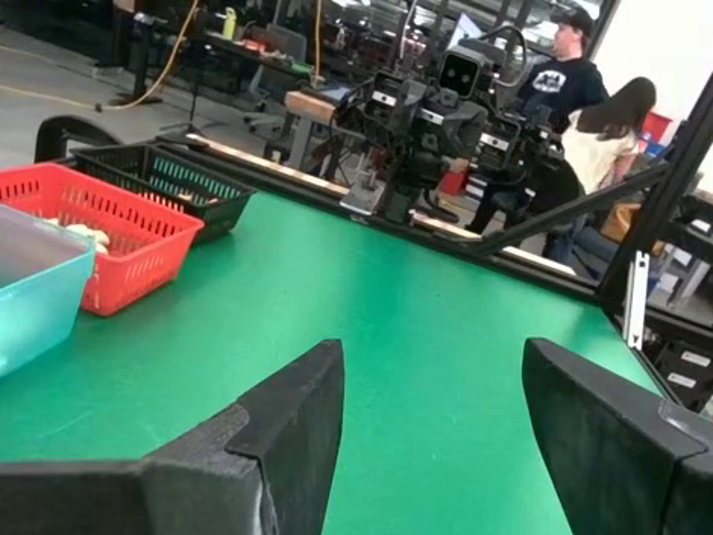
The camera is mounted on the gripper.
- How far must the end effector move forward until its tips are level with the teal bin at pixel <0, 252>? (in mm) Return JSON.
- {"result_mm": 215}
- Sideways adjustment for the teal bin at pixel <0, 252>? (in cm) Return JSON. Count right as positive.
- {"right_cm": -27.1}
